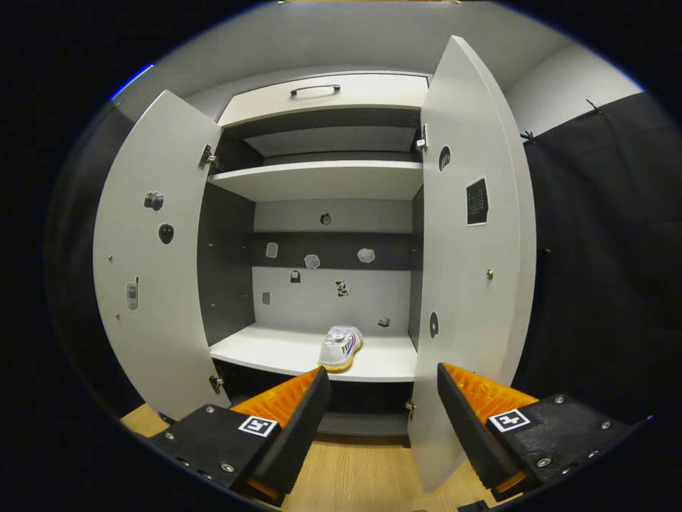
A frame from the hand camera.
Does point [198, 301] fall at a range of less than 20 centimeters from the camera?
no
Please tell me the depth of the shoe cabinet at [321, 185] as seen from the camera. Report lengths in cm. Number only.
54.3
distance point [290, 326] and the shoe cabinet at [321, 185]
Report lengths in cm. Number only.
49.4
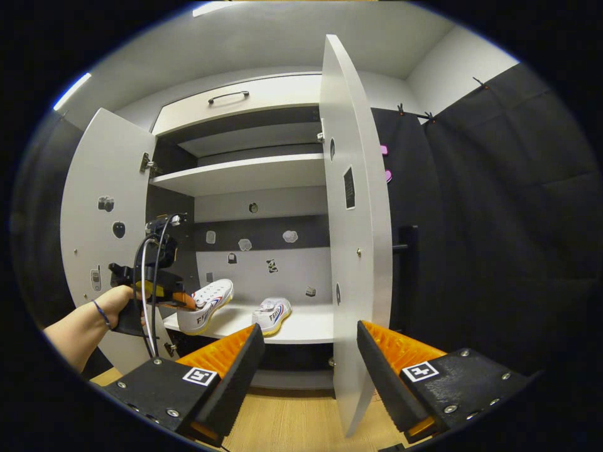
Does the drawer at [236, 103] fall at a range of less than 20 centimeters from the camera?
no
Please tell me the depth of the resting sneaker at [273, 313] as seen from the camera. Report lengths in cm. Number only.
44.1
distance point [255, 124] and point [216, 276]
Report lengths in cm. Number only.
60.9
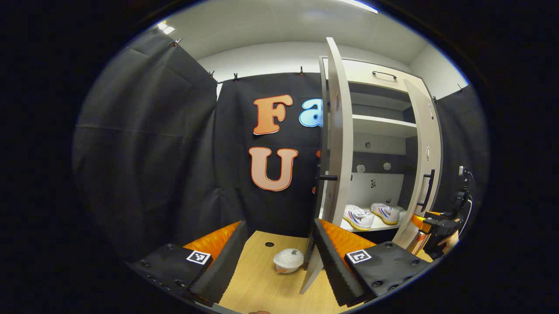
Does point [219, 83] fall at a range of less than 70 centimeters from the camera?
no
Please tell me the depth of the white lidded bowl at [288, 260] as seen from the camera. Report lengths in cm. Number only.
43.4
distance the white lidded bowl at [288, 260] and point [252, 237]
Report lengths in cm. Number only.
44.7
